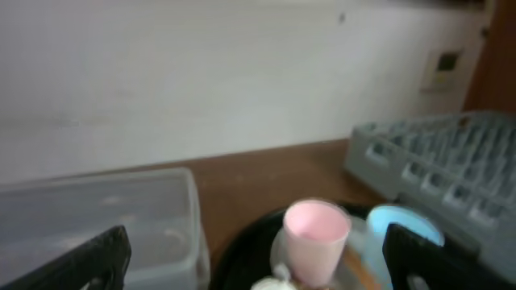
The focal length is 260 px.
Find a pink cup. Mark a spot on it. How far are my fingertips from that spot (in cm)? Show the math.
Where the fingertips would meet: pixel (255, 238), depth ≈ 9.5 cm
Pink cup: pixel (316, 221), depth ≈ 34.4 cm
Ahead = object depth - fingertip depth = 34.4 - 9.5 = 24.9 cm
Right of the fingertips ≈ 7.7 cm
Down from the fingertips ≈ 6.6 cm
Distance = sqrt(ahead^2 + right^2 + down^2) = sqrt(24.9^2 + 7.7^2 + 6.6^2) = 26.9 cm
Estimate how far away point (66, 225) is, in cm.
38.5
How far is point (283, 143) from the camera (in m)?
0.739
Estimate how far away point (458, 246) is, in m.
0.387
